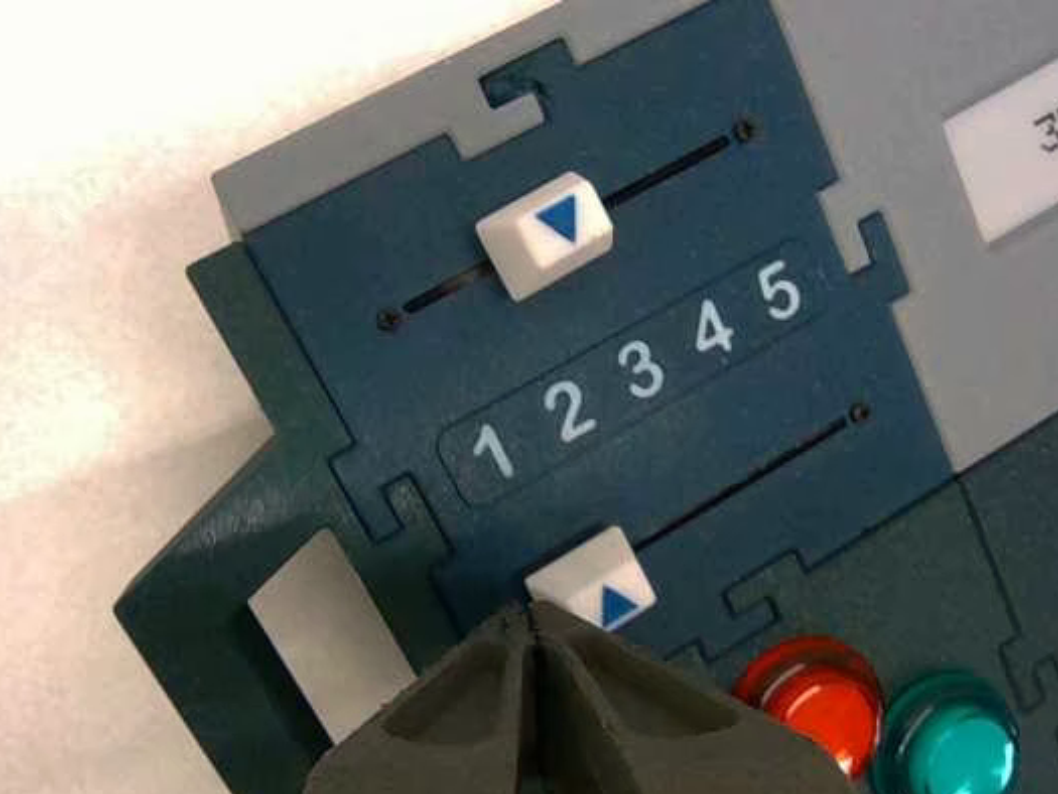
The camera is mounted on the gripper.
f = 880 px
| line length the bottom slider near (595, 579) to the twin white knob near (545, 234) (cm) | 5.8 |
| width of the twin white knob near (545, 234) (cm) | 1.3 |
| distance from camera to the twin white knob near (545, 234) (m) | 0.132 |
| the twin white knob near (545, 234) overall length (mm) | 19 |
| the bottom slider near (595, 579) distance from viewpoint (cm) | 15.1 |
